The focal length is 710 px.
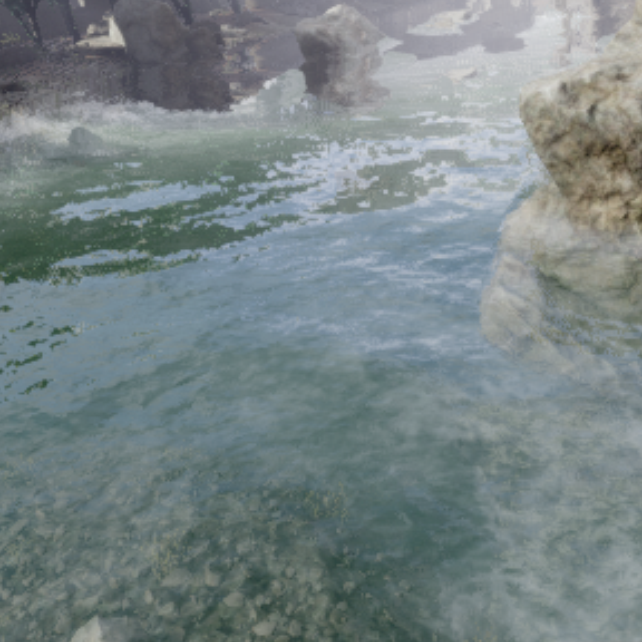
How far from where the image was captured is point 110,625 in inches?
217

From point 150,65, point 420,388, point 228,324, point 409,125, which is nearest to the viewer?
point 420,388

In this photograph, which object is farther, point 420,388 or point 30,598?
point 420,388

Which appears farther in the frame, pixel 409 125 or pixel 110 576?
pixel 409 125

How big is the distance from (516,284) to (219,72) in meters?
31.2

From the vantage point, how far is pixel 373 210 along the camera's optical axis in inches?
601

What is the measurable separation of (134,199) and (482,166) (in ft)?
29.0

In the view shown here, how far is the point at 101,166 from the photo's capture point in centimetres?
2043

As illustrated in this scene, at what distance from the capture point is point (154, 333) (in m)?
11.1

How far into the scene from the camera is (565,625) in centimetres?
650

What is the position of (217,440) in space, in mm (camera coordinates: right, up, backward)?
(-1137, -1285, -8175)

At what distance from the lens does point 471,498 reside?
25.9ft

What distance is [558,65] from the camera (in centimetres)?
2927

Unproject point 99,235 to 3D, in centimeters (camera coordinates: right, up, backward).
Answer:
(-477, 193, -1559)

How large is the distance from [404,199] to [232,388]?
24.6 ft

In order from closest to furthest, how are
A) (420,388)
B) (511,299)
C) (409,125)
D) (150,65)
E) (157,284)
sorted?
(511,299)
(420,388)
(157,284)
(409,125)
(150,65)

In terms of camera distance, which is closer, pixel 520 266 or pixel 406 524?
pixel 406 524

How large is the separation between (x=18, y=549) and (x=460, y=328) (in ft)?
20.6

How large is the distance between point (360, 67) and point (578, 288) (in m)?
23.2

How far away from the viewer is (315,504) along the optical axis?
701 centimetres

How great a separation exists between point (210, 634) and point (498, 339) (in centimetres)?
579

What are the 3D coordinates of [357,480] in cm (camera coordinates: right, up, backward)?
(40, -161, -758)

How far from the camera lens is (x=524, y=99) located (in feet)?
30.2
